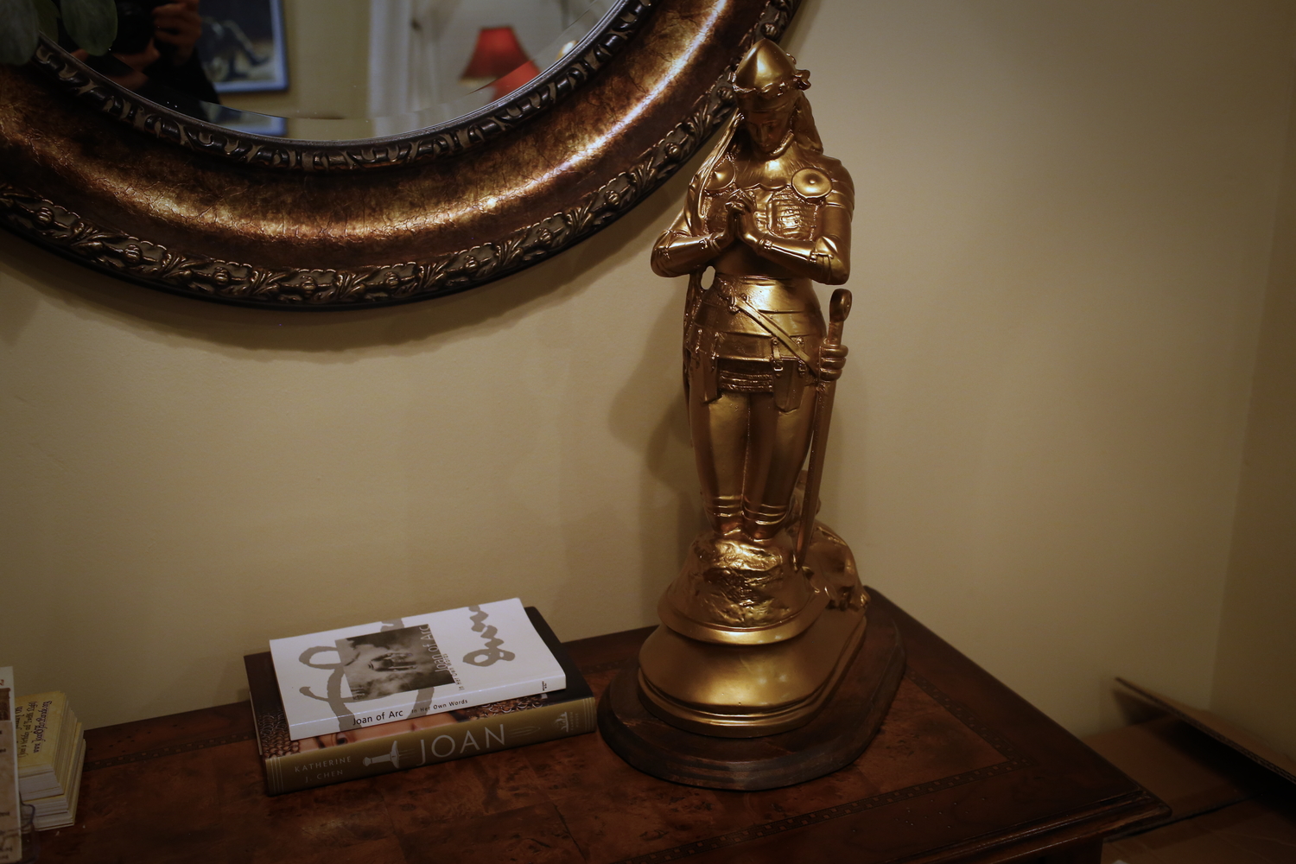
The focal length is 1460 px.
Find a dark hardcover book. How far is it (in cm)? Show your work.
Pixel: (412, 733)
Opposite edges: (259, 749), (594, 705)
Size in pixels = sqrt((594 - 259)**2 + (749 - 705)**2) = 338 px
Physical size ~ 24.2 cm
Distance = focal length * physical size / size in pixels = 1460 * 24.2 / 338 = 104.5 cm
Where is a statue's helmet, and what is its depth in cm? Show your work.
Pixel: (769, 79)
Opposite edges: (733, 85), (809, 73)
Size in pixels = sqrt((809 - 733)**2 + (85 - 73)**2) = 77 px
Physical size ~ 5.2 cm
Distance = focal length * physical size / size in pixels = 1460 * 5.2 / 77 = 98.6 cm
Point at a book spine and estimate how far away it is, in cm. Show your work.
Pixel: (427, 745)
Opposite edges: (266, 778), (593, 714)
Size in pixels = sqrt((593 - 266)**2 + (778 - 714)**2) = 333 px
Physical size ~ 23.9 cm
Distance = focal length * physical size / size in pixels = 1460 * 23.9 / 333 = 104.8 cm
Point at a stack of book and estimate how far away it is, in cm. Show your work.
Pixel: (412, 695)
Opposite edges: (257, 718), (578, 671)
Size in pixels = sqrt((578 - 257)**2 + (718 - 671)**2) = 324 px
Physical size ~ 23.8 cm
Distance = focal length * physical size / size in pixels = 1460 * 23.8 / 324 = 107.2 cm
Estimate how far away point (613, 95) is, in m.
1.17
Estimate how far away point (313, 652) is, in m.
1.12
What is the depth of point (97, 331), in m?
1.10
